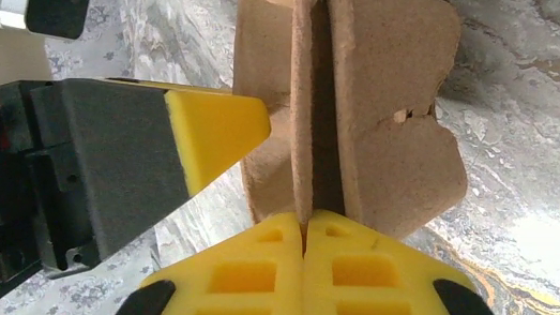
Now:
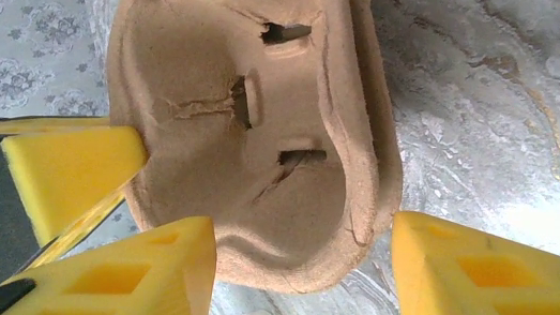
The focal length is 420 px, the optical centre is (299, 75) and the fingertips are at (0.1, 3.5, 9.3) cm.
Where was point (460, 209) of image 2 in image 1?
[498, 208]
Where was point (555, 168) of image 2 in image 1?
out of view
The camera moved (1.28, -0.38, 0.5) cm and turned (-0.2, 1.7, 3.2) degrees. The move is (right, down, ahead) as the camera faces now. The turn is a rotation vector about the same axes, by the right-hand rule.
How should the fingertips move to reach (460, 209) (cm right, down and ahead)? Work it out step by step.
Match in image 1: (498, 208)
Lens distortion: small
Corrected for the turn = (498, 208) rotated by (0.2, -1.7, -3.2) degrees = (490, 194)
Parallax in x = 490 - 460 = 30 px
Pixels from centre = 490 - 299 = 191 px
Depth = (focal length × move right - pixels from centre × move ahead) / parallax = (420 × 1.28 - 191 × 0.5) / 30 = (537.6 - 95.5) / 30 = 442.1 / 30 = 14.7 cm
Right of the camera = (x - centre x) × depth / focal length = (460 - 299) × 14.7 / 420 = 5.6 cm
Down from the camera = (y - centre y) × depth / focal length = (209 - 75) × 14.7 / 420 = 4.7 cm
Offset = (right, down, depth) - fingertips = (5.6, 4.7, 14.7) - (0.1, 3.5, 9.3) = (5.5, 1.2, 5.4) cm
If I closed now, would that point be between the fingertips? no
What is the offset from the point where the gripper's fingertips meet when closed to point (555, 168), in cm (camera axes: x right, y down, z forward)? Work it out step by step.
Match in image 1: out of view, so can't triangulate
Depth ≈ 11.5 cm
Right of the camera = (x - centre x) × depth / focal length = (555 - 299) × 11.5 / 420 = 7.0 cm
Down from the camera = (y - centre y) × depth / focal length = (168 - 75) × 11.5 / 420 = 2.5 cm
Offset = (right, down, depth) - fingertips = (7.0, 2.5, 11.5) - (0.1, 3.5, 9.3) = (6.9, -1.0, 2.2) cm
If I closed now, would that point be between the fingertips? no
